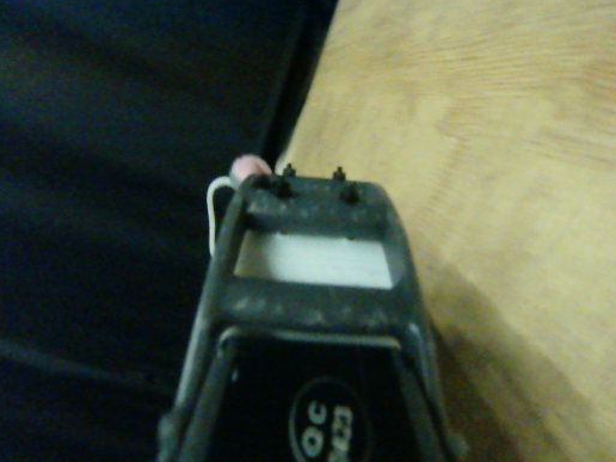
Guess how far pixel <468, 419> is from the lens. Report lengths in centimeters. 13.6 centimetres
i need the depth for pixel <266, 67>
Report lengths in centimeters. 73.0 centimetres
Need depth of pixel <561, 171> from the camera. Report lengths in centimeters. 12.7 centimetres
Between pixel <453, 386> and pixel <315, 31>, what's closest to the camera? pixel <453, 386>
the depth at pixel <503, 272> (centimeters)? 13.9 centimetres
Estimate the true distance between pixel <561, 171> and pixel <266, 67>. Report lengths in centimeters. 70.9 centimetres
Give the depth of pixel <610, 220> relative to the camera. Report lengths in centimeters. 10.8 centimetres
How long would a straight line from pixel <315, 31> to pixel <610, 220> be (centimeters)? 77.0 centimetres
